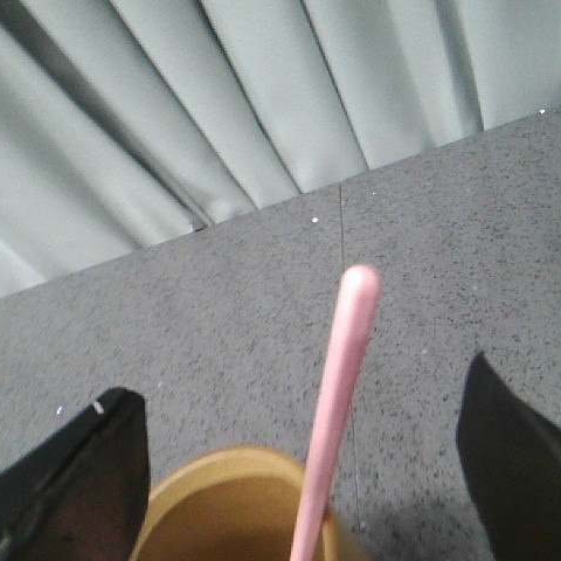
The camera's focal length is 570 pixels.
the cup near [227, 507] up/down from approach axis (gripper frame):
89 millimeters down
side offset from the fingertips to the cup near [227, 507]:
26 millimeters left
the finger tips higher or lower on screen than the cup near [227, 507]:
higher
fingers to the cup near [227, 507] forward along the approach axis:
72 millimeters
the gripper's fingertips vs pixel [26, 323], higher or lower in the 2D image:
lower
